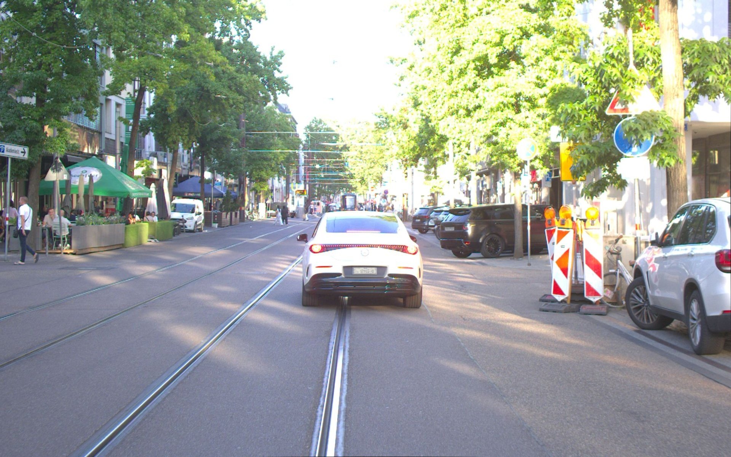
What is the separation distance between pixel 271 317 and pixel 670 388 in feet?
24.4

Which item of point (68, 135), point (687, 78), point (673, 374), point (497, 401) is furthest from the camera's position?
point (68, 135)

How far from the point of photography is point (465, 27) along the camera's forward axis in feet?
137

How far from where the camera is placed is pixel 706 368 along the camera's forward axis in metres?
13.2

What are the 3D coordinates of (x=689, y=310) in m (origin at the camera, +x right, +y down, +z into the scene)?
(3.84, 1.01, 15.34)

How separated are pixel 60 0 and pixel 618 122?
2229cm

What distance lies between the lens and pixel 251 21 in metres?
70.5

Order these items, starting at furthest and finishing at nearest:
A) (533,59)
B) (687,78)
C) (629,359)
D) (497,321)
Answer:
(533,59) → (687,78) → (497,321) → (629,359)

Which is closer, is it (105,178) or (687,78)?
(687,78)

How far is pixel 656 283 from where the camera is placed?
1695 centimetres

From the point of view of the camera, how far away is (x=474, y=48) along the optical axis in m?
41.3

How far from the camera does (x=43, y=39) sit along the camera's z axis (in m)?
39.5

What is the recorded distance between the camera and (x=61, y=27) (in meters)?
39.7

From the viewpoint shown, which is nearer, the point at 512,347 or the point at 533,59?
the point at 512,347

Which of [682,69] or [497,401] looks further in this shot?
[682,69]

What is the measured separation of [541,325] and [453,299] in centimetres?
462

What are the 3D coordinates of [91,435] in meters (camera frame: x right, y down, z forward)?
(-1.80, 1.40, 8.66)

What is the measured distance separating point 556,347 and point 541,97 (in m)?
28.3

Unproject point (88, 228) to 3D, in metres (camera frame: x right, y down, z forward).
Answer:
(-8.81, 0.15, 41.85)

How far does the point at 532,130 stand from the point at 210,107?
31.1 metres

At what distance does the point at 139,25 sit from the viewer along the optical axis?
37662mm

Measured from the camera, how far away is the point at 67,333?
15.6 m

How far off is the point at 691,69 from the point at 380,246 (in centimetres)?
561
